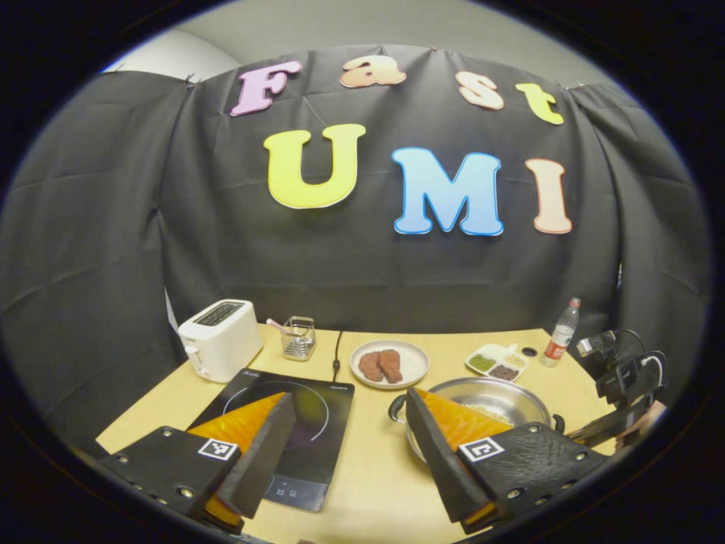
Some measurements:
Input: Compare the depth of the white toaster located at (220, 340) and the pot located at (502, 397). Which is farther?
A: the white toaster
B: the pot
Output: A
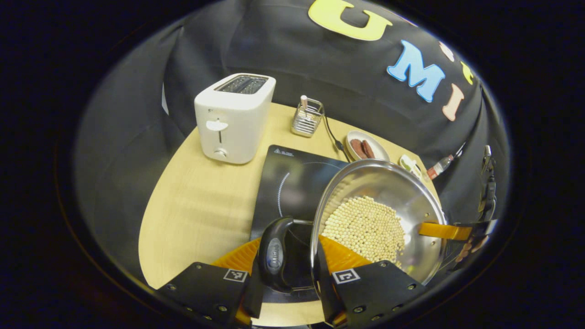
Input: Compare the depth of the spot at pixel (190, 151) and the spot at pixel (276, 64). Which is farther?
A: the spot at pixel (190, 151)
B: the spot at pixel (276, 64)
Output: B
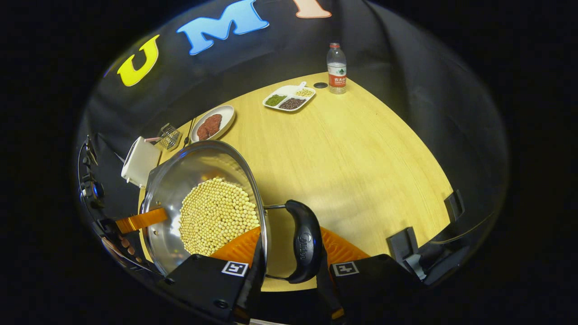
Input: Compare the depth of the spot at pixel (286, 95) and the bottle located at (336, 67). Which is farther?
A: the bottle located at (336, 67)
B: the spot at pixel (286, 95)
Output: B
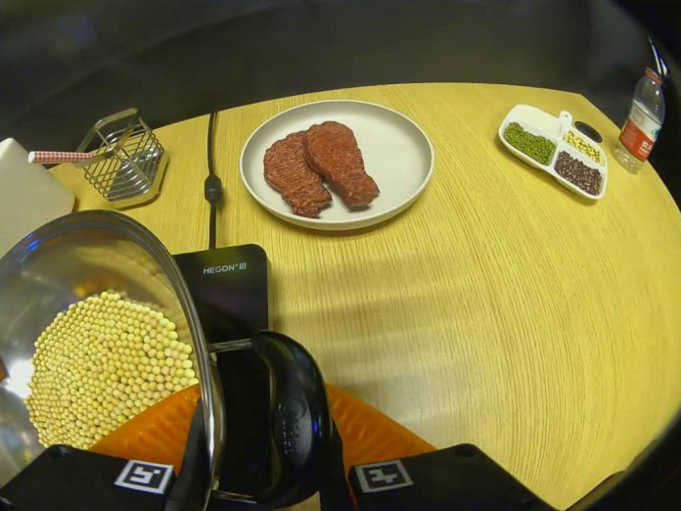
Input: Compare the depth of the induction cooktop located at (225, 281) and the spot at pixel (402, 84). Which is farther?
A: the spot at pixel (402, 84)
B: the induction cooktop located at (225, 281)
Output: A
